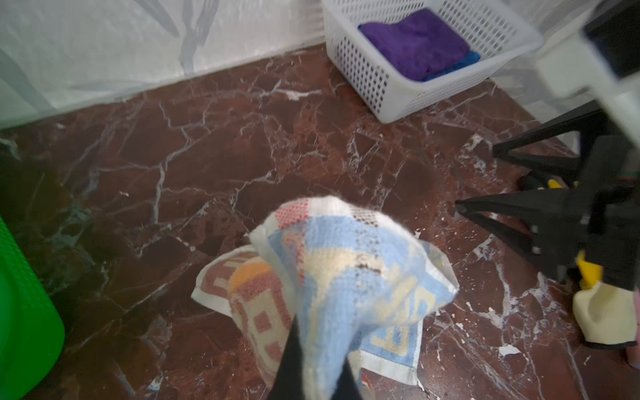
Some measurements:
Compared with point (218, 334), point (224, 56) is farther from the lens by 0.185 m.
From the lens, point (57, 146) is about 0.294 m away.
The camera sees point (415, 143) at a depth of 0.388 m.
Measured point to point, point (489, 39) and point (464, 186) are 0.314 m apart.
The camera's distance to point (379, 133) comes out to 0.386 m.
Of point (464, 186) and point (489, 39), the one with the larger depth is point (489, 39).
